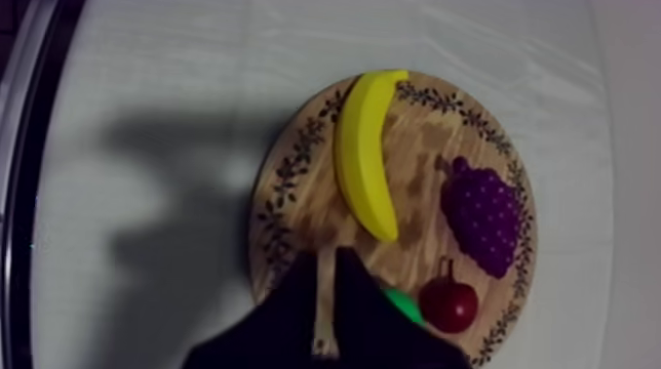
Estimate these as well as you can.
Give me the range from the camera to point (599,138).

47.9 cm

What's the distance from my viewpoint to point (615,252)?

47.6 cm

how far between point (615,252) and point (599,138)

17.2 cm

